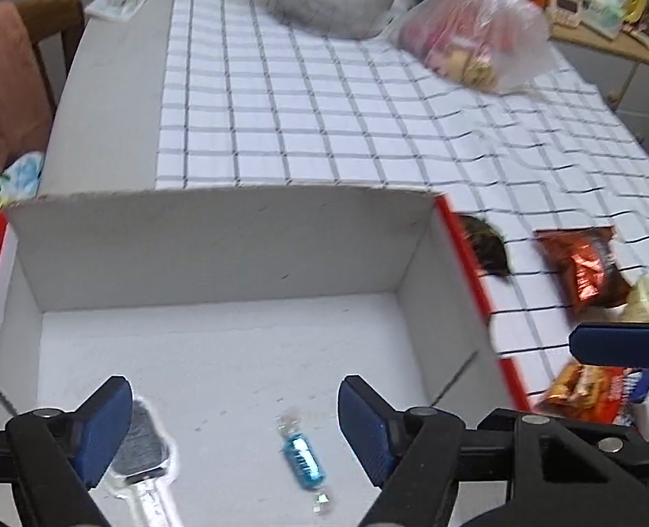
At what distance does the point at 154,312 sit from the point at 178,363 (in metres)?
0.045

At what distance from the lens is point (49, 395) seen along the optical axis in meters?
0.295

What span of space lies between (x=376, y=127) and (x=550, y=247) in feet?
0.741

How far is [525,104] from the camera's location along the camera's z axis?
2.143 feet

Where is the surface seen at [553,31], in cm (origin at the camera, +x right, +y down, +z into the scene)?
(45.4, -43.2, 83.7)

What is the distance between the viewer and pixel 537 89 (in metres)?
0.695

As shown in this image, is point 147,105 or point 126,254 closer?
point 126,254

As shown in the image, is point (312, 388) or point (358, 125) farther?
point (358, 125)

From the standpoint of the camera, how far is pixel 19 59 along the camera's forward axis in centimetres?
60.7

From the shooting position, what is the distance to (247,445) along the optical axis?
304 mm

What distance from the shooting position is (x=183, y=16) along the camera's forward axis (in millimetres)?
631

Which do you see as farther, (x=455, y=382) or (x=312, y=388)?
(x=312, y=388)

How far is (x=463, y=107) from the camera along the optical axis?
0.608m

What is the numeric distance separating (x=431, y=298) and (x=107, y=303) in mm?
225

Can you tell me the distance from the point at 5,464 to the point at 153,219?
230 mm

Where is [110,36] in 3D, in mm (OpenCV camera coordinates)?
(-275, -307, 595)

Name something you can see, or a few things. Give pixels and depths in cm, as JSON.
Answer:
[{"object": "red-edged box", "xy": [215, 247], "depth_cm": 32.2}]

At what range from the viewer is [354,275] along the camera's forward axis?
37.4cm
